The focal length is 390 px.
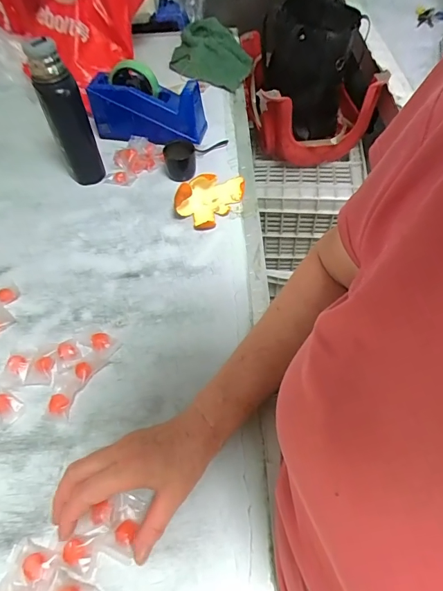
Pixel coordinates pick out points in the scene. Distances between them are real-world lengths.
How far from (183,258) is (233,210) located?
0.403ft

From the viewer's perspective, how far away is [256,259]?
0.56 meters

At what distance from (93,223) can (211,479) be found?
426 millimetres

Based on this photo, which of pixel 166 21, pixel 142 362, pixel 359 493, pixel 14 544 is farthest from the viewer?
pixel 166 21

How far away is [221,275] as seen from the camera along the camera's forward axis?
0.56 m

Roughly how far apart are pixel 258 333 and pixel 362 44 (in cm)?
74.3

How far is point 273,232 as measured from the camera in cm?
95.0

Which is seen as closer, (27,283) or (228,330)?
(228,330)

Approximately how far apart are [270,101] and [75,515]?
0.73 metres

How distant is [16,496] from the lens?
1.294 ft

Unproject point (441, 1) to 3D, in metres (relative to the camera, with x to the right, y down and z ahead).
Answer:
(0.608, -0.814, 1.078)

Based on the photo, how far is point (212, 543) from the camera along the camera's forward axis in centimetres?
36.3

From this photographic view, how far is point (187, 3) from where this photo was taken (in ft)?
3.68

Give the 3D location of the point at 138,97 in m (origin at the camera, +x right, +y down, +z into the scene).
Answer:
(-0.148, -0.353, 0.696)

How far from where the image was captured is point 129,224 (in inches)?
24.39

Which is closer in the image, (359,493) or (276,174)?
(359,493)

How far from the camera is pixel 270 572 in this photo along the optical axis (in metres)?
0.35

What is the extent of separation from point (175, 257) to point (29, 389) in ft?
0.84

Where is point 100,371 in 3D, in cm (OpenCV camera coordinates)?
(-14.6, 9.2, 46.8)

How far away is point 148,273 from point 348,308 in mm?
390

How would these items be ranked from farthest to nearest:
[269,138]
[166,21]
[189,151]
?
[166,21] → [269,138] → [189,151]

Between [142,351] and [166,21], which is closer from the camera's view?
[142,351]

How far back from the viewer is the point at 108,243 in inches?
23.48
